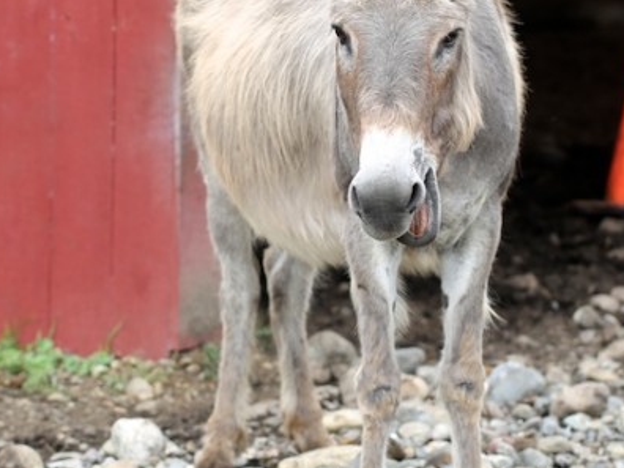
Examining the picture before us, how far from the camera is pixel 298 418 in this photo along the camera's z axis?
43.5 ft

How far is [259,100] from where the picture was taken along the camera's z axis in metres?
12.1

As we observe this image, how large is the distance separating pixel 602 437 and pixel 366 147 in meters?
3.79

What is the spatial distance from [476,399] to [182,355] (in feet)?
12.2

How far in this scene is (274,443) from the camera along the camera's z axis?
13491mm

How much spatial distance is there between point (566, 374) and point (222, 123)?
2.49 m

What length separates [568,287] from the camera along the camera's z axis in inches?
646

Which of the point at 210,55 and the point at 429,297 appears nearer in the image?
the point at 210,55

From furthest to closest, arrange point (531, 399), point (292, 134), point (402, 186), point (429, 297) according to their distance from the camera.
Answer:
point (429, 297)
point (531, 399)
point (292, 134)
point (402, 186)

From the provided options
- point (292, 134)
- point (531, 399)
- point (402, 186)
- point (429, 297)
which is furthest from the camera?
point (429, 297)

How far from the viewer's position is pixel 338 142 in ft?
36.1

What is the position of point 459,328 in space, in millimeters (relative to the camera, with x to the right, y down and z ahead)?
(416, 267, 11343)

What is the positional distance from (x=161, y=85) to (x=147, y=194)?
416mm

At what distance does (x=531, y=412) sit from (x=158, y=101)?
6.29 feet

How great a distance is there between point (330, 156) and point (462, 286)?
0.52 meters

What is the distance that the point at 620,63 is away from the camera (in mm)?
24004

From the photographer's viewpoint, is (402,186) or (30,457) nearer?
(402,186)

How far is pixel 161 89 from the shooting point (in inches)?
576

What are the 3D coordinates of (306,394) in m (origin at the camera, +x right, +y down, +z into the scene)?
(-0.02, 0.53, 13.26)

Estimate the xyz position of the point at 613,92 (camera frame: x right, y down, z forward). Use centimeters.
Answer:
(172, -81, 2283)

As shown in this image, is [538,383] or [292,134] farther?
[538,383]

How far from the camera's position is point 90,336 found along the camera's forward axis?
15.0 meters

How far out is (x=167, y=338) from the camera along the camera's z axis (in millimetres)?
14869
